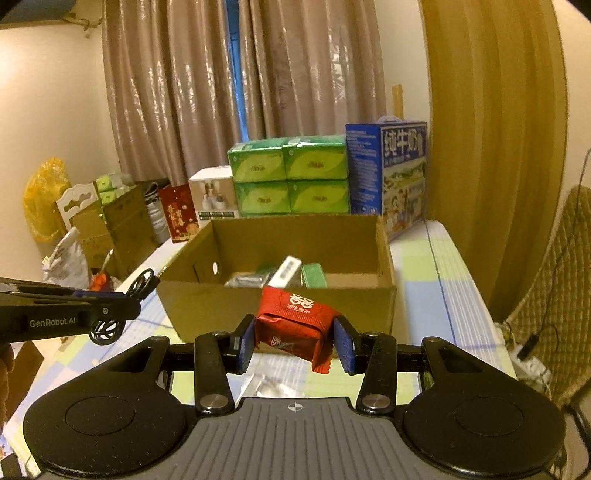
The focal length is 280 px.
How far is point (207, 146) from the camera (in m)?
1.56
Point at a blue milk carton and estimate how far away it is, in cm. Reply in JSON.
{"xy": [386, 156], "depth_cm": 52.1}
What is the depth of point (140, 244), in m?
1.34
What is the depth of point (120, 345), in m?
0.42
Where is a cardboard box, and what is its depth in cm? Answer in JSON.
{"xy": [349, 245], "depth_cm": 50.8}
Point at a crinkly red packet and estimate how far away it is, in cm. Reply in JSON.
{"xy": [292, 324], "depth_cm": 12.8}
